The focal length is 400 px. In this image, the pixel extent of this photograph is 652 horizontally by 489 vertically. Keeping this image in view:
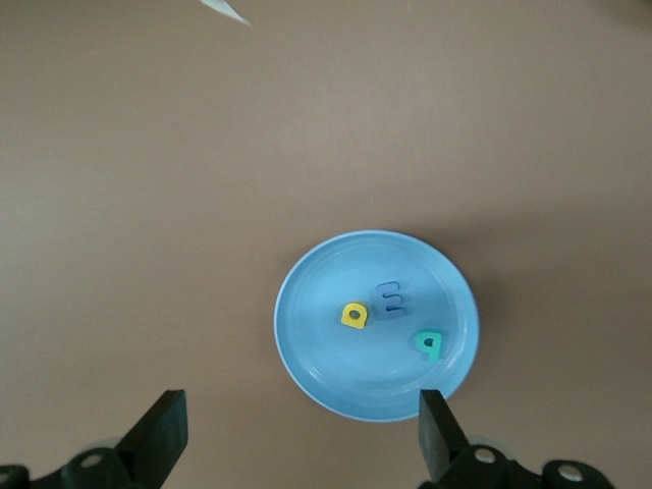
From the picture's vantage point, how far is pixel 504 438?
1.341ft

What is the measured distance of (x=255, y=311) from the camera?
16.56 inches

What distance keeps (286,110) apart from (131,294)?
263 mm

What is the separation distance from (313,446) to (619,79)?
465 millimetres

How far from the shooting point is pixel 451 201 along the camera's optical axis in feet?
1.22

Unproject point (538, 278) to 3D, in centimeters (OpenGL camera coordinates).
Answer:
(20.0, -2.8, -37.5)

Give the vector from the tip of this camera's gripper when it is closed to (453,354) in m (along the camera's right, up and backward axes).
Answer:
(0.132, -0.041, -0.221)

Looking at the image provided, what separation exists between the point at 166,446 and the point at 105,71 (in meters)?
0.40

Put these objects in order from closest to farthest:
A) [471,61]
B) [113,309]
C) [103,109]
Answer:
[471,61] → [103,109] → [113,309]

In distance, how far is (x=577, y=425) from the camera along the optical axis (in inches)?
15.58

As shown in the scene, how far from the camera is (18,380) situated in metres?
0.48

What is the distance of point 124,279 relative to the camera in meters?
0.43

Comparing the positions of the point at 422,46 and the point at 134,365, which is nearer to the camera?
the point at 422,46

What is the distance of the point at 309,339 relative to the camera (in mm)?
408

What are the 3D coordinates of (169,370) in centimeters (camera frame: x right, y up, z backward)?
(-18.2, -13.8, -44.8)

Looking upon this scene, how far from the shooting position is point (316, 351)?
41.0cm

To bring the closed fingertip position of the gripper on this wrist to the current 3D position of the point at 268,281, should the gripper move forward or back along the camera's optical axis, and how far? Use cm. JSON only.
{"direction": "forward", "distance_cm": 24.8}

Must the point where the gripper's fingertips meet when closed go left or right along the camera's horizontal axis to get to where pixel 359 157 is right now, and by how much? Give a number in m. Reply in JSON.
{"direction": "right", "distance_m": 0.039}

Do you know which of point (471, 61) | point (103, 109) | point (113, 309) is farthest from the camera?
point (113, 309)

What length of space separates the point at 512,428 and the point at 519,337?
10.0 cm

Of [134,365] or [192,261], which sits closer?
[192,261]

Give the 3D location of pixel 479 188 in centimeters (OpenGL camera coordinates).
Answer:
(14.0, 5.6, -36.7)

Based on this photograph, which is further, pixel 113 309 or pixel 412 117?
pixel 113 309

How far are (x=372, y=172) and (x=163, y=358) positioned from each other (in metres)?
0.31

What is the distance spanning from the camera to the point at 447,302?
381 millimetres

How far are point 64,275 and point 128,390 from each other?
5.98 inches

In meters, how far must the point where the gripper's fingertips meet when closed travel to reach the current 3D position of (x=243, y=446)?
0.34
